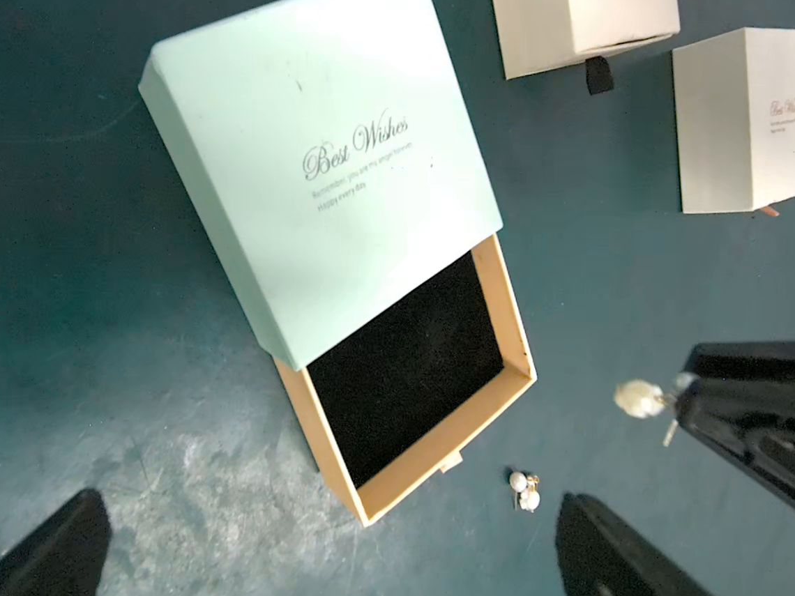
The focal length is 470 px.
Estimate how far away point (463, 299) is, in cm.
19.3
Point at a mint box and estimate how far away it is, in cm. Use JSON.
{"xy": [306, 107], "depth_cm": 12.9}
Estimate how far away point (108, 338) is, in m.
0.142
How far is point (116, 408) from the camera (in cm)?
14.4
